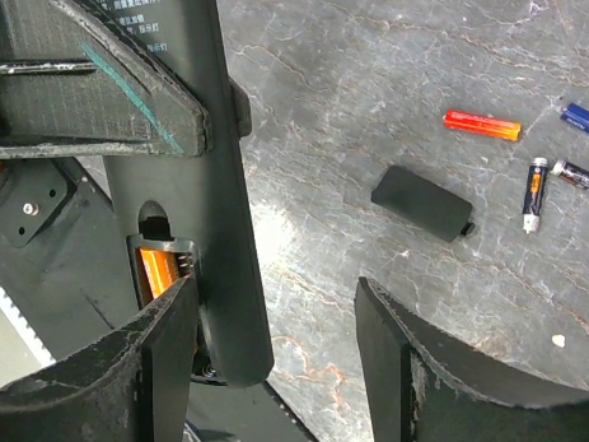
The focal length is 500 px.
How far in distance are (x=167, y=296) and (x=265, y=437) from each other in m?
0.233

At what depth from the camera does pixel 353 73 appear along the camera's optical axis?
1.067ft

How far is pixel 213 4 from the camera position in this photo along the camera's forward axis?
0.423 feet

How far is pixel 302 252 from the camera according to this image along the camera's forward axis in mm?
327

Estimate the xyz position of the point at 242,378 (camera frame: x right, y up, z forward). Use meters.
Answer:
(-0.018, -0.053, 0.166)

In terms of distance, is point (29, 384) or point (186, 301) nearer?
point (29, 384)

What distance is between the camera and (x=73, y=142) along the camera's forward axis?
0.457 feet

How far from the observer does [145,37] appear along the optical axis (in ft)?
0.421

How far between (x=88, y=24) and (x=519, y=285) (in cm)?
26.3

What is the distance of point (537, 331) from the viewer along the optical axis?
0.287 m

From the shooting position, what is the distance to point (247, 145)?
1.122 ft

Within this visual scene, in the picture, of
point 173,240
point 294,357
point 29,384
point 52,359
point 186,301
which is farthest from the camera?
point 52,359

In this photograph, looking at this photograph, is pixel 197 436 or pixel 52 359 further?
pixel 52 359

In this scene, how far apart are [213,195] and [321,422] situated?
0.742ft

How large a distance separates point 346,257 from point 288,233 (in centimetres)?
4.2

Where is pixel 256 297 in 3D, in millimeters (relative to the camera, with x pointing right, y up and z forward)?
(-12, -25, 160)

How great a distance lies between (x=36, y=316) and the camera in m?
0.378

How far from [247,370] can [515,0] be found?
0.271 m

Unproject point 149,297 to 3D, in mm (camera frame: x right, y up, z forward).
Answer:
(-48, -25, 162)

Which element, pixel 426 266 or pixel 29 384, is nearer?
pixel 29 384

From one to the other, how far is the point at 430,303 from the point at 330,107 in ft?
0.459

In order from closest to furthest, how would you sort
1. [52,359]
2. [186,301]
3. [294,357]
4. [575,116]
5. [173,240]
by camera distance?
[186,301] → [173,240] → [575,116] → [294,357] → [52,359]

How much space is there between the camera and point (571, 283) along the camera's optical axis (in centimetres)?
28.3
